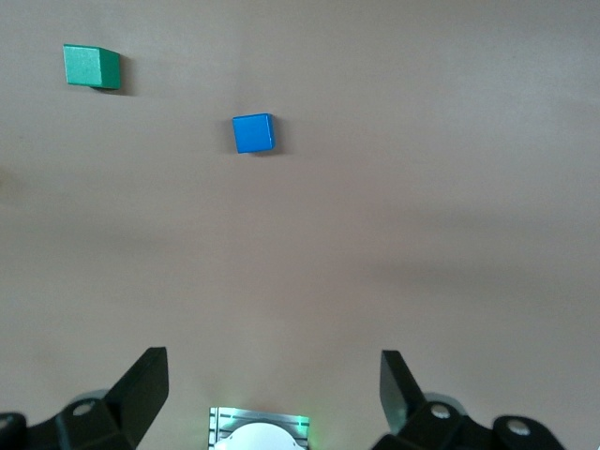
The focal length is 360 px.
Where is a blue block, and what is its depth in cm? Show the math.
Pixel: (253, 133)
Endpoints: (235, 136), (274, 131)
Size in pixels = sqrt((274 - 235)^2 + (136 - 131)^2) = 39 px
Physical size: about 5.5 cm
Distance = focal length * physical size / size in pixels = 360 * 5.5 / 39 = 50.8 cm
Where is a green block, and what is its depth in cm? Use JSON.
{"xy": [91, 67], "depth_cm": 47.8}
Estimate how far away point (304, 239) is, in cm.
59.8
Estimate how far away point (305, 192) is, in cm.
57.5
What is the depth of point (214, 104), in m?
0.54
